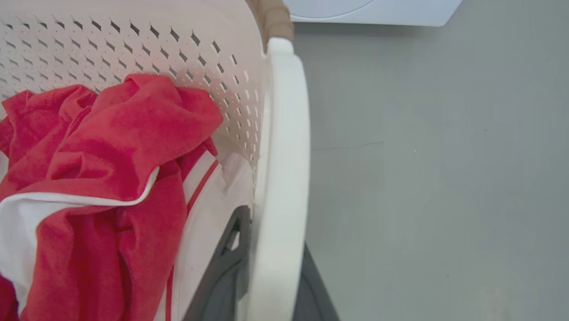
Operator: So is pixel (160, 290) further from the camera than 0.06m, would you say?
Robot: yes
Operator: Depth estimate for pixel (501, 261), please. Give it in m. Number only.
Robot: 0.203
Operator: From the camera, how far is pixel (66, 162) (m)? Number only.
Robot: 0.118
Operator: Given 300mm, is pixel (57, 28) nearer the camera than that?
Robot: yes
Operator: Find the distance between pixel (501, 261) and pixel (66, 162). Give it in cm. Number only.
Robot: 27.6
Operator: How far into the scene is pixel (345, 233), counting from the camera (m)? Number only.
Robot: 0.215
